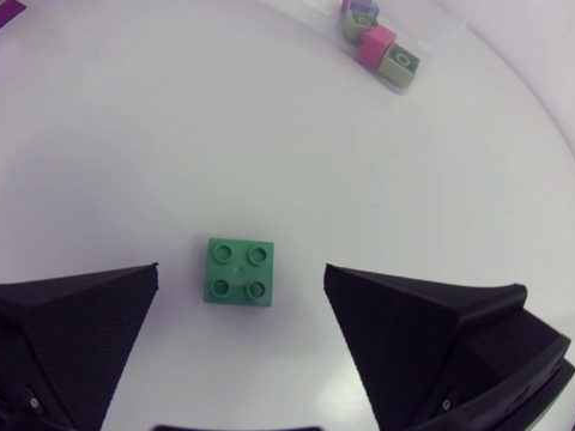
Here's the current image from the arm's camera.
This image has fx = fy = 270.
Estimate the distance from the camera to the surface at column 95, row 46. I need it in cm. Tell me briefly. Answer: It's roughly 17.9 cm from the lens.
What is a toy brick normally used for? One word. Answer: Building
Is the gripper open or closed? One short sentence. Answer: The gripper is open.
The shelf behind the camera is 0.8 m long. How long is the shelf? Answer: 0.8 m
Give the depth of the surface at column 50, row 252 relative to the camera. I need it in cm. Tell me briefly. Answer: Around 12.0 cm.
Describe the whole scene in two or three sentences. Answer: A green toy brick with four studs sits on a pale surface between the dark fingers of a gripper. Near the top, a few pink and grayish-green blocks sit in what looks like a clear container. A small purple object is partly visible in the top left corner.
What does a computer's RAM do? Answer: Temporarily stores data in use
